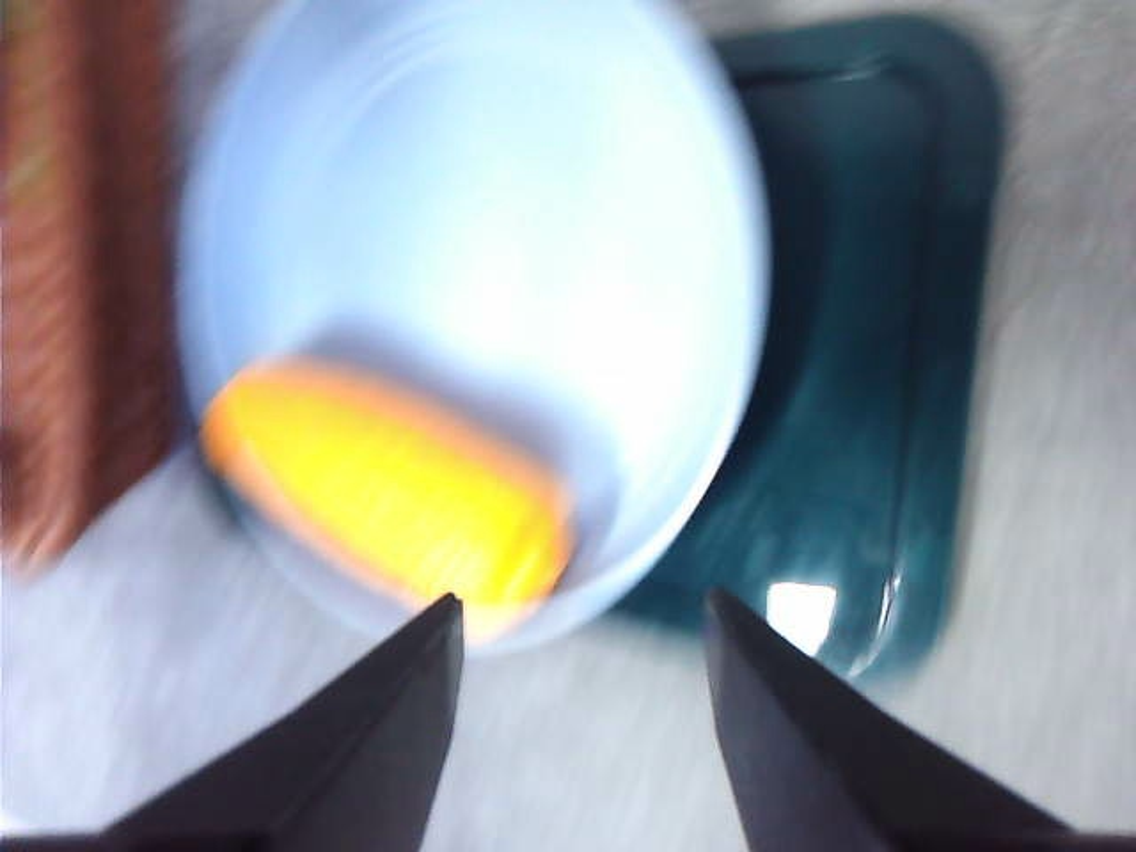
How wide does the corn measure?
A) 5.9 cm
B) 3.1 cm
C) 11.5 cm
A) 5.9 cm
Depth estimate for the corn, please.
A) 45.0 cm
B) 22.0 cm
B) 22.0 cm
